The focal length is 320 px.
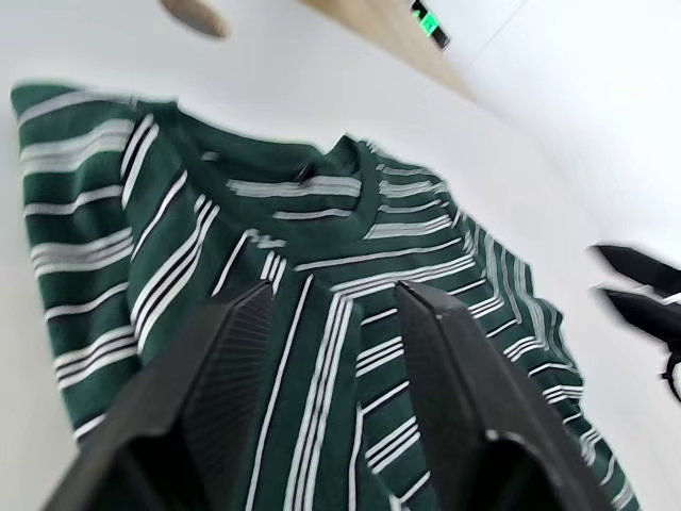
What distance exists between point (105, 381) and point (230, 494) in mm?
60

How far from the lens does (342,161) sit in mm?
235

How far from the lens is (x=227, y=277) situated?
13.6 cm

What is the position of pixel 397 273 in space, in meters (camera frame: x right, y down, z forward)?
(0.035, 0.000, 0.210)

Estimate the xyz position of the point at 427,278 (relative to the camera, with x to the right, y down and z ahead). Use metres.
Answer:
(0.059, 0.004, 0.227)

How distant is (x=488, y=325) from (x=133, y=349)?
0.730 ft

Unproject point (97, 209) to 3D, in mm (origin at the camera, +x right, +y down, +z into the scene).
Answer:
(-89, -23, 117)

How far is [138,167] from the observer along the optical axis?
126 millimetres

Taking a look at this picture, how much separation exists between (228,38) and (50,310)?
23.0 cm

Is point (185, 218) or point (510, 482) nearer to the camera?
point (510, 482)

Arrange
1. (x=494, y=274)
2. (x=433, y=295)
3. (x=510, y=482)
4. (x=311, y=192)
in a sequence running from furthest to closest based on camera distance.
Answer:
(x=494, y=274), (x=311, y=192), (x=433, y=295), (x=510, y=482)

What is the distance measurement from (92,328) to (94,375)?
1.5 cm

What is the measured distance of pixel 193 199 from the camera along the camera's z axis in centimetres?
13.8

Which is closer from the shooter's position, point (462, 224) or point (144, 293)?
point (144, 293)

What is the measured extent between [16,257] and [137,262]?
35mm

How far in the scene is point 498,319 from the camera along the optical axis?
0.251 metres

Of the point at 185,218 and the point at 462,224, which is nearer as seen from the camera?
the point at 185,218

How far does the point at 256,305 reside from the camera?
8.6 centimetres

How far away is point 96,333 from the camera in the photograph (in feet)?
0.339

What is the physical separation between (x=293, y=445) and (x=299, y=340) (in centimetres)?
4.1

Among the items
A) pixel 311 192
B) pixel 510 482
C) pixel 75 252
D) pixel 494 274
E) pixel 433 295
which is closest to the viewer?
pixel 510 482

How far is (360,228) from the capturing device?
208 mm

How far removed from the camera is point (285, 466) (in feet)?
0.379
